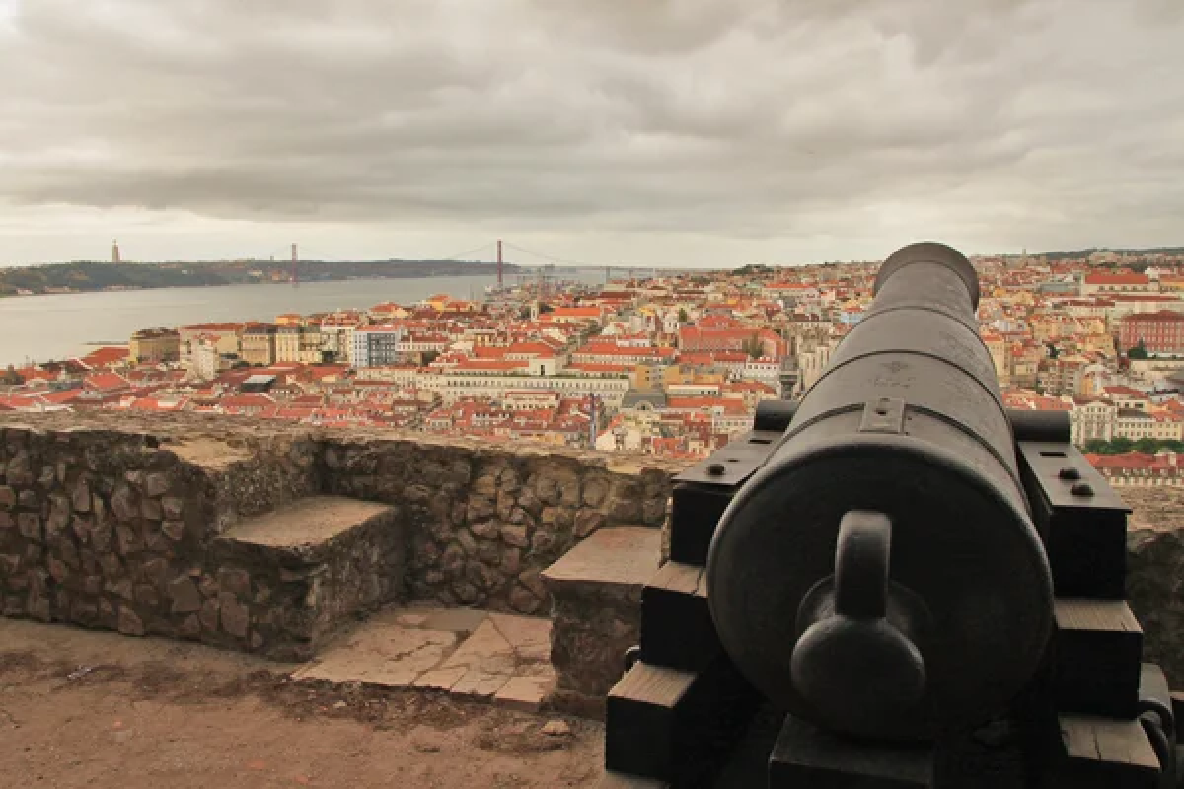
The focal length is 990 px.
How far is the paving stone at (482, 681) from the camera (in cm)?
307.2
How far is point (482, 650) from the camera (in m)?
3.295
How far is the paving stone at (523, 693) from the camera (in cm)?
301.1
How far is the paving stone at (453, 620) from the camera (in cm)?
361.9
